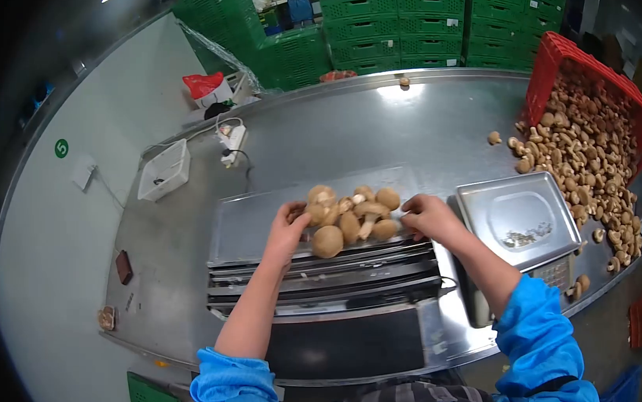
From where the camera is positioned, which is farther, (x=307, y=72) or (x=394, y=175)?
(x=307, y=72)

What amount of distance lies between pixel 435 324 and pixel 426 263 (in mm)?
131

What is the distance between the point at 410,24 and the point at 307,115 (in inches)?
56.53

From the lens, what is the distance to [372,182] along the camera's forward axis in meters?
0.512

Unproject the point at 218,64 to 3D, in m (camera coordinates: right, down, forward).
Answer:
(-0.961, -1.230, 1.799)

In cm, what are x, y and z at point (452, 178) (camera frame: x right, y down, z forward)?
(39.4, -7.3, 64.8)

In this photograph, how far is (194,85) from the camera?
146.2 centimetres

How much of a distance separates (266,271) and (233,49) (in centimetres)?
224.9

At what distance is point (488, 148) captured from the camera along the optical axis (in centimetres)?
67.2

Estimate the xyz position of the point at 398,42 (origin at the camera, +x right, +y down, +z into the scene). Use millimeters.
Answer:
(612, -1350, 1638)

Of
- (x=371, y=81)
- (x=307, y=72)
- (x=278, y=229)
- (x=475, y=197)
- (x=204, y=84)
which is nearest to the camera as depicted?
(x=278, y=229)

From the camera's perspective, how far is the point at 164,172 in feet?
3.305

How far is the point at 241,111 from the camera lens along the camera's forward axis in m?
1.068

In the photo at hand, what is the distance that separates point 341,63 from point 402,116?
137.4 cm

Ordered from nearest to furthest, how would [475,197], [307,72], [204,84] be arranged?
[475,197]
[204,84]
[307,72]

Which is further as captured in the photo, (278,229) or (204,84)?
(204,84)

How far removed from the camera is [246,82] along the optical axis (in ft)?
6.071

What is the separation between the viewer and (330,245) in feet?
1.288

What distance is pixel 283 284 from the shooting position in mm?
429

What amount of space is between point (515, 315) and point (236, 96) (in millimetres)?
2020

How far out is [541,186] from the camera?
0.437m

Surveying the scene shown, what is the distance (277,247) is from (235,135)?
2.500ft
